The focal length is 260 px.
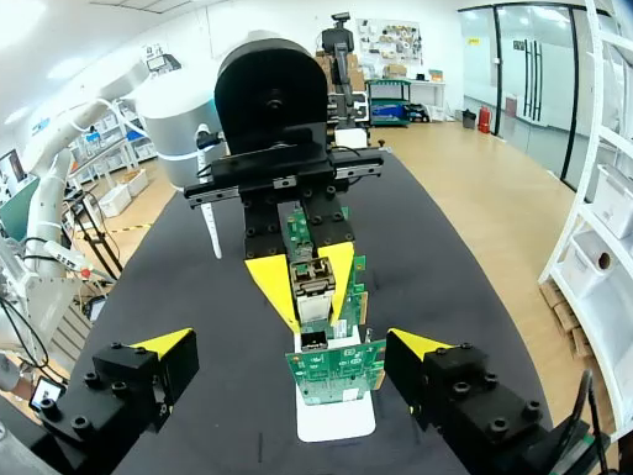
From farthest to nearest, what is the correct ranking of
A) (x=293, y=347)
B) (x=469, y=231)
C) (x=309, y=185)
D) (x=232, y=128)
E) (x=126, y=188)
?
(x=126, y=188), (x=469, y=231), (x=293, y=347), (x=309, y=185), (x=232, y=128)

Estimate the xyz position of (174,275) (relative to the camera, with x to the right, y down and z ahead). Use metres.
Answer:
(-0.257, 0.069, 0.420)

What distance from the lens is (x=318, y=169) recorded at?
6.62 inches

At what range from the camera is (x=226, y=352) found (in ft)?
0.980

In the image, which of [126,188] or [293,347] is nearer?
[293,347]

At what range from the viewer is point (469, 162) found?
94.60 inches

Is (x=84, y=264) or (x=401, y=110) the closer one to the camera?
(x=84, y=264)

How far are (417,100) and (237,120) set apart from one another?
177.68 inches

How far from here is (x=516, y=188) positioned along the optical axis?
1.955 m

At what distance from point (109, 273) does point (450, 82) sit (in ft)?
17.258

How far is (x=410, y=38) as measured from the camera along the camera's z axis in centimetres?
302.3

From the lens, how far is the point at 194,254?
464 millimetres

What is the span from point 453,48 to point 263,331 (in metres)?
4.974

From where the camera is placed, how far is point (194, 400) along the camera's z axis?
24.1 cm

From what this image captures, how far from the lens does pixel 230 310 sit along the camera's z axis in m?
0.354

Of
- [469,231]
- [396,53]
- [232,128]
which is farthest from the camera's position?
[396,53]

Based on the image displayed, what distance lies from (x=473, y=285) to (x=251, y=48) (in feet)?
1.307

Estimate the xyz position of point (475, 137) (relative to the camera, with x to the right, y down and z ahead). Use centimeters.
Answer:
(234.9, -145.9, 309.7)

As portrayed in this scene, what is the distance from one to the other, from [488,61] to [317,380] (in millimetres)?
4862

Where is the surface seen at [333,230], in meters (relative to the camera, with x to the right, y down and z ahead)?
(0.011, -0.005, 0.164)

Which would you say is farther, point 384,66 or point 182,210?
point 384,66

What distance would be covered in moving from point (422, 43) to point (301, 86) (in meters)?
4.569

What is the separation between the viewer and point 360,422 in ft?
0.706
